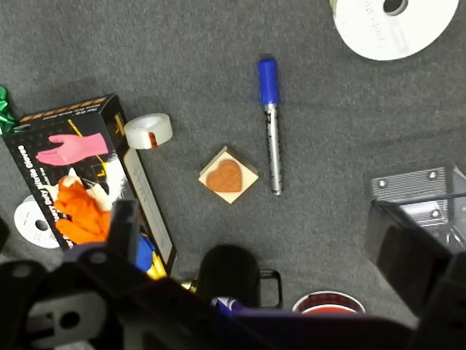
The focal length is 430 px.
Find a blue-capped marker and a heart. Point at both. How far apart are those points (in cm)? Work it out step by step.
Blue-capped marker: pixel (268, 65), depth ≈ 43.9 cm
Heart: pixel (224, 179), depth ≈ 51.7 cm
Offset across the image ≈ 12.4 cm
Depth offset = 51.7 - 43.9 = 7.8 cm
Straight-line distance = √(offset across the image² + depth offset²) = √(12.4² + 7.8²) = 14.6 cm
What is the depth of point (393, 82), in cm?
43.9
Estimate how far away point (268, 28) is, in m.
0.436
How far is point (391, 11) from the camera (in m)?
0.397
